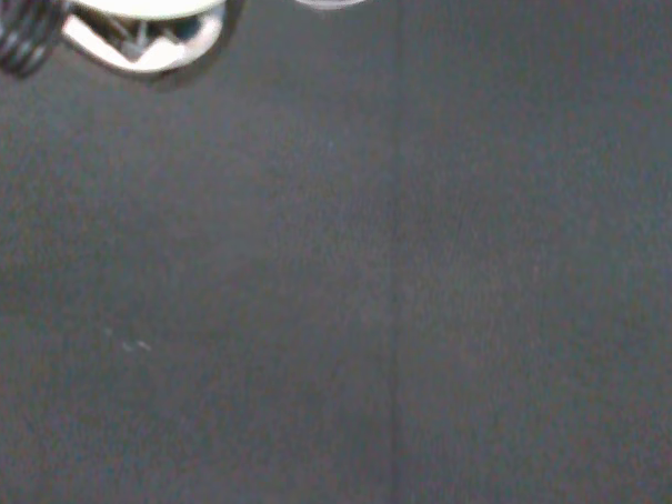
What's the camera's distance to the spot at pixel x=630, y=286? I need it in mm. Roughly is fine.
The camera is 326 millimetres from the spot at pixel x=630, y=286.
In this image, is the spot at pixel x=253, y=144 over 240 millimetres away from the camera? (yes/no)
Yes.
How far is the spot at pixel x=517, y=107 from me, looking through this camera? I need it in mm. Roughly is fine.
Roughly 377 millimetres.
Camera distance of the spot at pixel x=239, y=121? I need it in mm. Roughly is fine.
332 millimetres, roughly.
The spot at pixel x=540, y=261 — depth? I need it in mm. Roughly is fine.
The depth is 323 millimetres.
In this image, which is closer: the spot at pixel x=488, y=194 or the spot at pixel x=653, y=475?
The closer one is the spot at pixel x=653, y=475.
